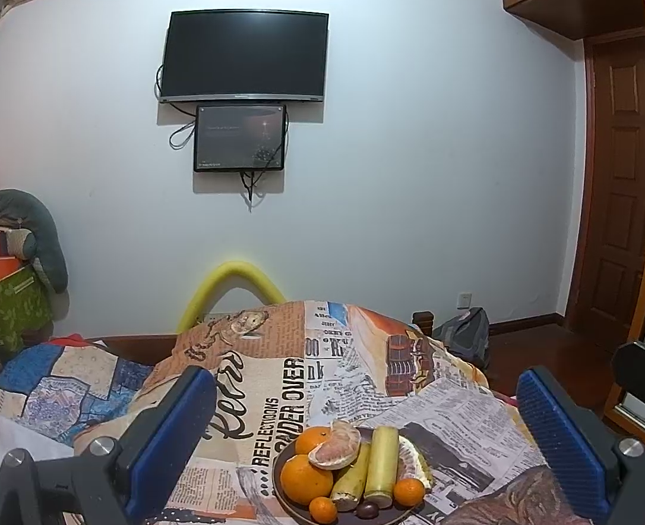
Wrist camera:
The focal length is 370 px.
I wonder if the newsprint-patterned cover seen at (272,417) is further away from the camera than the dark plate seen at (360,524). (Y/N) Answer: Y
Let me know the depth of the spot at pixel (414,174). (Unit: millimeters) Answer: around 1757 millimeters
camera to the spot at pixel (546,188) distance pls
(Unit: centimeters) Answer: around 195.7 centimeters
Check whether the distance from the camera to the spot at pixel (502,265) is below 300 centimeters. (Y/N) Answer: Y
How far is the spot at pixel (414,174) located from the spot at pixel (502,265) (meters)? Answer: around 0.821 meters
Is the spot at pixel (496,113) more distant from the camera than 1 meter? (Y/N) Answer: Y
